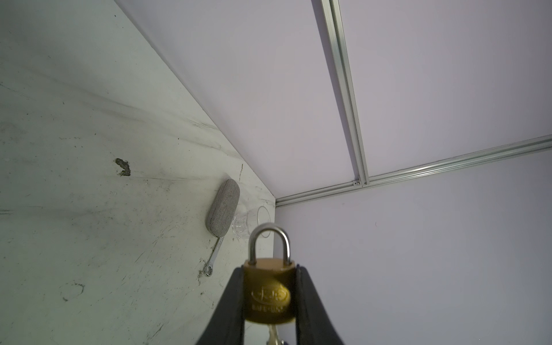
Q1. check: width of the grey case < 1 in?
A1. Nope

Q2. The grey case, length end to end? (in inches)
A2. 6.0

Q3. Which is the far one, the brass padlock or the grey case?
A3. grey case

